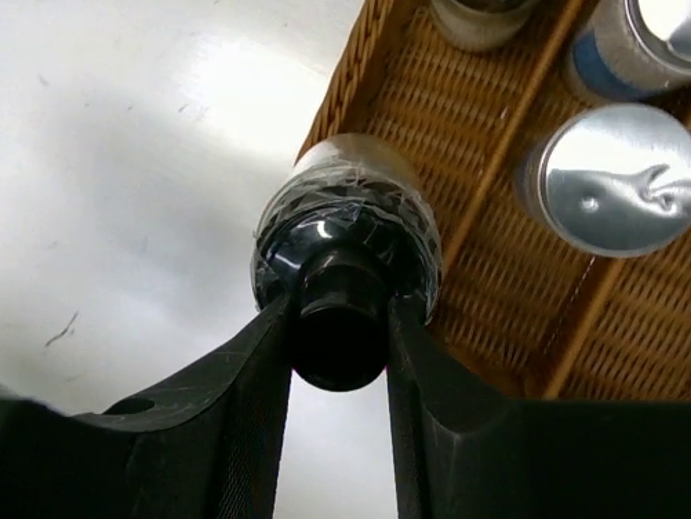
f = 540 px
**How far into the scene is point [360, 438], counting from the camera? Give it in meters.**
0.401 meters.

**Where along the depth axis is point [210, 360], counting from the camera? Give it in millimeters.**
98 millimeters.

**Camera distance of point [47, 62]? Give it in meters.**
0.406 meters.

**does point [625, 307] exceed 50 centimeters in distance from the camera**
No.

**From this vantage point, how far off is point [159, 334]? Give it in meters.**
0.420 meters.

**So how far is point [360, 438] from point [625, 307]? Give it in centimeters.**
20.4 centimeters.

